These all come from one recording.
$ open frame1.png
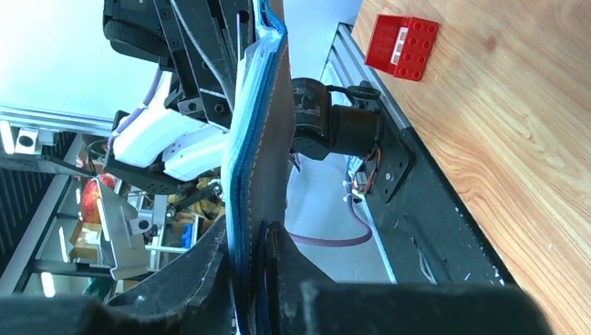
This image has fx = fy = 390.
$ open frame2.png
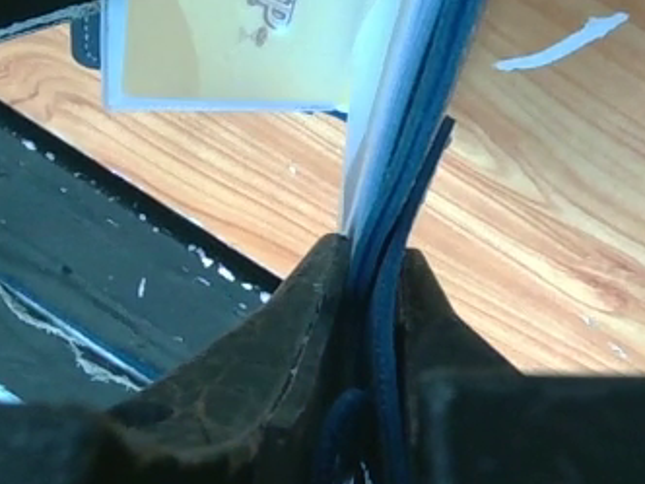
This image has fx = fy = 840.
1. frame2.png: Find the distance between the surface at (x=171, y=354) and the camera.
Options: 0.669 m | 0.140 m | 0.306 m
0.306 m
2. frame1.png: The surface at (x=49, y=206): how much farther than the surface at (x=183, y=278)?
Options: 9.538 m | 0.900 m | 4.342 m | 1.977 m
4.342 m
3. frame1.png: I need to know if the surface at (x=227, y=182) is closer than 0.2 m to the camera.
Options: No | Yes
Yes
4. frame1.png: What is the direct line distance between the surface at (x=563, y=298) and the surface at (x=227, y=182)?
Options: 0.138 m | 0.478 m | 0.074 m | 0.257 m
0.257 m
